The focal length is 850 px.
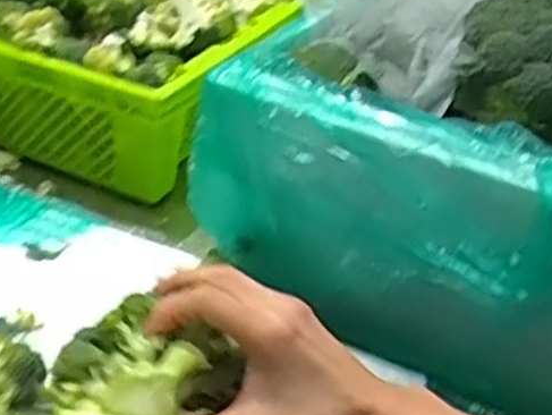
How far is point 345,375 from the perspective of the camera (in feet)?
1.364

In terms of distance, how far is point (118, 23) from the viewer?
39.13 inches

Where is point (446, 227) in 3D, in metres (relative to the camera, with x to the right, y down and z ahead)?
(0.133, 0.016, 0.678)

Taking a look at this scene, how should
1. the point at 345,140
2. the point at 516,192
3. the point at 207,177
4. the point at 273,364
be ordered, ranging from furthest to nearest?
the point at 207,177
the point at 345,140
the point at 516,192
the point at 273,364

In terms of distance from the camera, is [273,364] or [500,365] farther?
[500,365]

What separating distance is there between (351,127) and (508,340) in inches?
8.51

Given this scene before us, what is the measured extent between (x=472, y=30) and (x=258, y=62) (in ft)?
0.637

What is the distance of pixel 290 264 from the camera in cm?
79.8

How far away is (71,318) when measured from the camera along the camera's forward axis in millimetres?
777

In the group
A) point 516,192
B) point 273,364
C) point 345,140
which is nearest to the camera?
point 273,364

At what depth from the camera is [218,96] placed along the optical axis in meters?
0.768

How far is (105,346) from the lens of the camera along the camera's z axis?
46.8cm

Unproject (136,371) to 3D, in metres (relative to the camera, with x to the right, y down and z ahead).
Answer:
(-0.069, 0.081, 0.411)

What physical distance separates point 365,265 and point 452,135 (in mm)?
143

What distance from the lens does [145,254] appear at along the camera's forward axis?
815 millimetres

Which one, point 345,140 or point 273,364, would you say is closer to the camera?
point 273,364

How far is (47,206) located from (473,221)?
0.470 m

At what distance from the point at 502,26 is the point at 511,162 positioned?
18.8 cm

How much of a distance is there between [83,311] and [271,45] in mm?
304

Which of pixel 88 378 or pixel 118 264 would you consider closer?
pixel 88 378

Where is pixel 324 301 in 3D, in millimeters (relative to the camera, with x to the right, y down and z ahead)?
(45, 88, 795)

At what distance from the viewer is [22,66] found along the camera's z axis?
38.26 inches

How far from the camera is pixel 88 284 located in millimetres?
808
